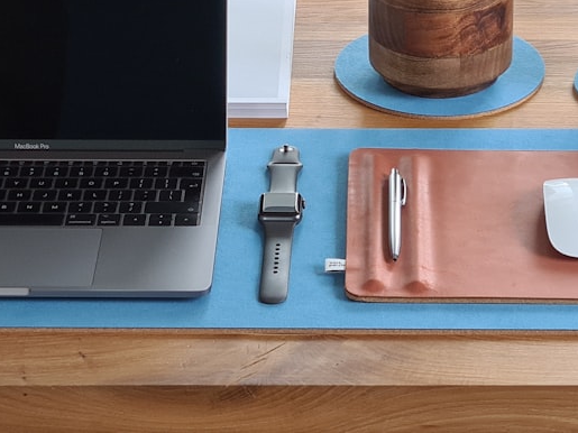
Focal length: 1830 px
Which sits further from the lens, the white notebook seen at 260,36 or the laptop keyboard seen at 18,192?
the white notebook
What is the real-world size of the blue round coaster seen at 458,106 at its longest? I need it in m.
0.17 metres
